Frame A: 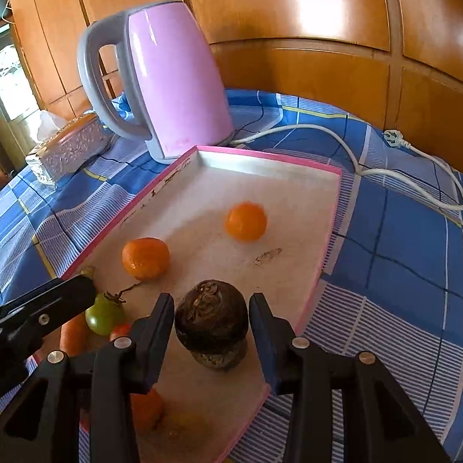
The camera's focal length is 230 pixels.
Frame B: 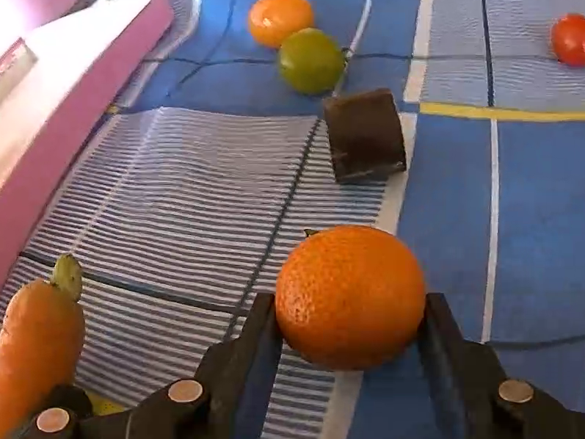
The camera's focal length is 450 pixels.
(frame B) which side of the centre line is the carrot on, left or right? left
